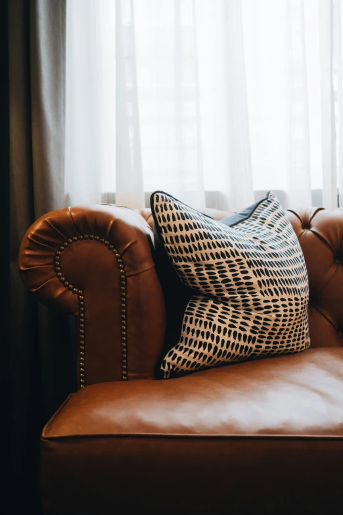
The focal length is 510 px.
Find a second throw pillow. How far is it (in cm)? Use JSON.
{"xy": [234, 283], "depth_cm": 129.4}
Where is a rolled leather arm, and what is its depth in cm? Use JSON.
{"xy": [99, 286], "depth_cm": 123.1}
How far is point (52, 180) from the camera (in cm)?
176.8
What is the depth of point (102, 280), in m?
1.23
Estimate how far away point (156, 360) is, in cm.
125.9
